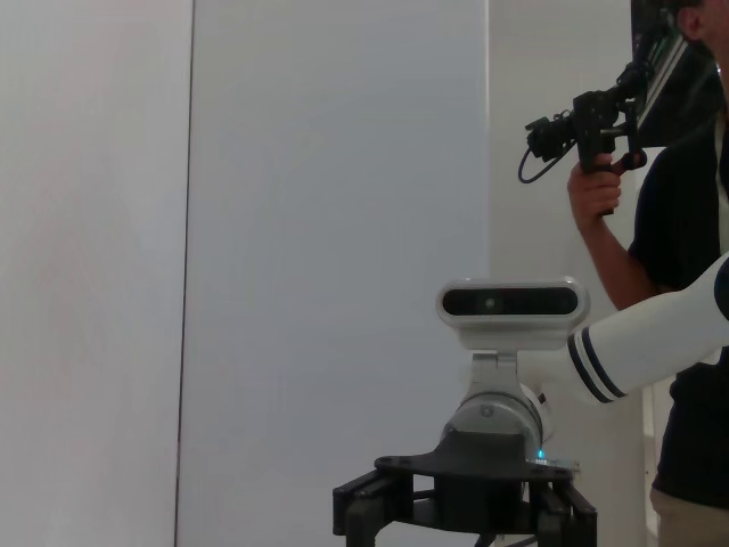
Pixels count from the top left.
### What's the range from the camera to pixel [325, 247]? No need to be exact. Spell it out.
eighty-four centimetres

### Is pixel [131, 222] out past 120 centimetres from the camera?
no

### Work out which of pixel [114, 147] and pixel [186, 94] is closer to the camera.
pixel [114, 147]

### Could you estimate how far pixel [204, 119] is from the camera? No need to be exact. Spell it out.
eighty-eight centimetres

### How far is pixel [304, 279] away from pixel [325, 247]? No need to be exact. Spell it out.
five centimetres

